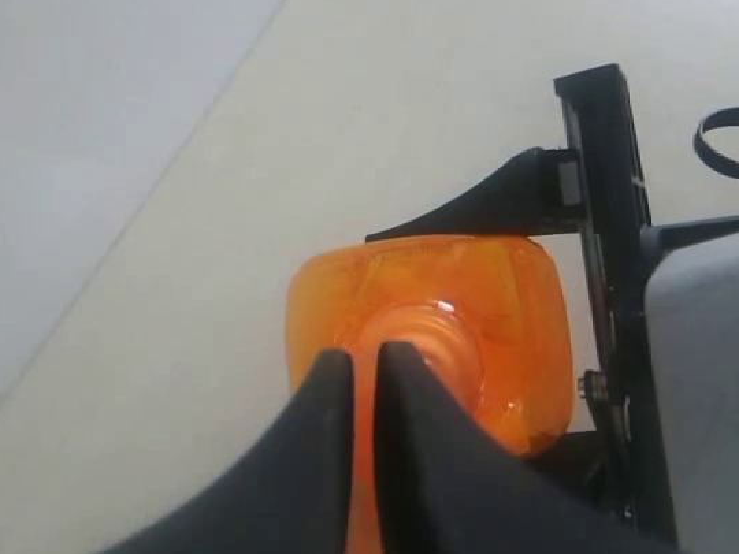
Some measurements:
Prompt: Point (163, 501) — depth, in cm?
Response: It's 41.3 cm away.

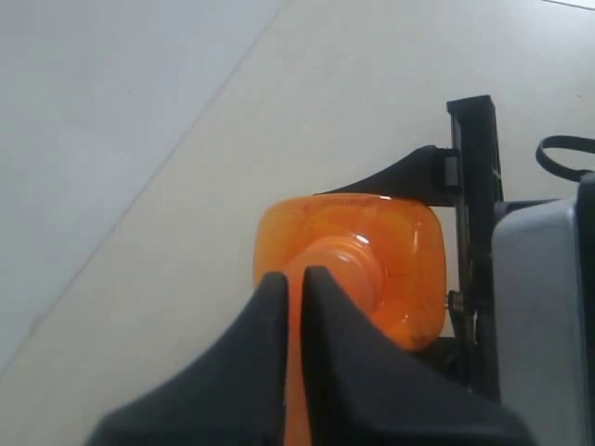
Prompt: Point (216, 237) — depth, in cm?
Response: It's 44.3 cm away.

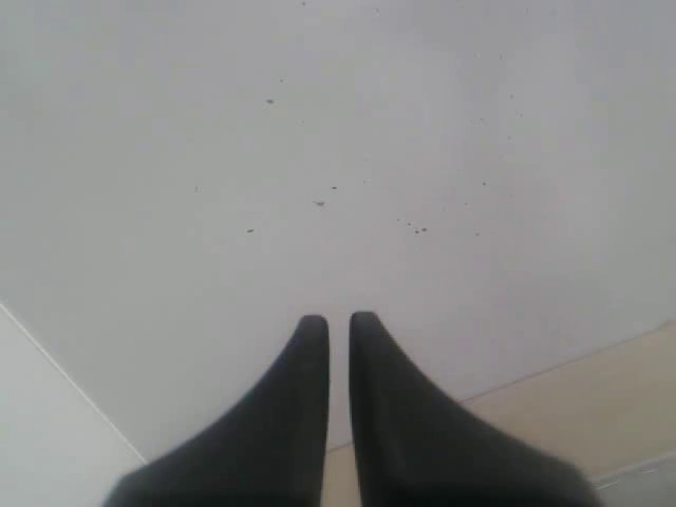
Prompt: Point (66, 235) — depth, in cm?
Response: It's 63.3 cm away.

